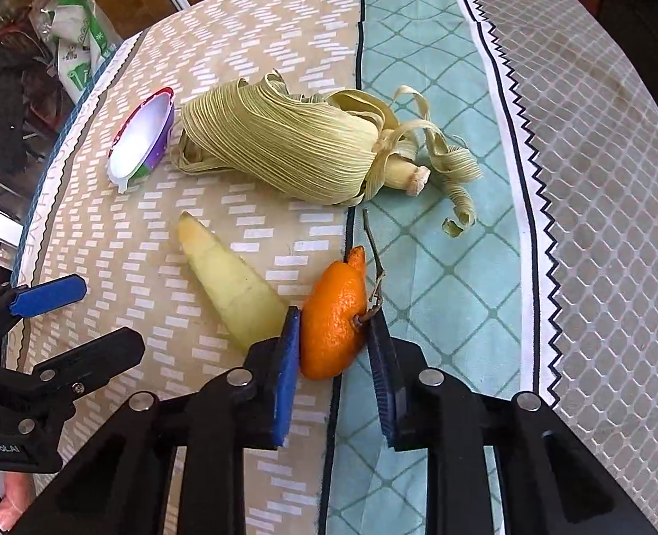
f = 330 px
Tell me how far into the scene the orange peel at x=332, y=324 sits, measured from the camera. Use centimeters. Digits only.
11.7
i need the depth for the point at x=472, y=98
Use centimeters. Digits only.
14.8
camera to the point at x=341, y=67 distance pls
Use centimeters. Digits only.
17.5
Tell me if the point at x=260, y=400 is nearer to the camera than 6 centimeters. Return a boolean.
false
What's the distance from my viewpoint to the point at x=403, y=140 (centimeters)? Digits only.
12.9
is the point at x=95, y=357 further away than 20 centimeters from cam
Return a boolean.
false
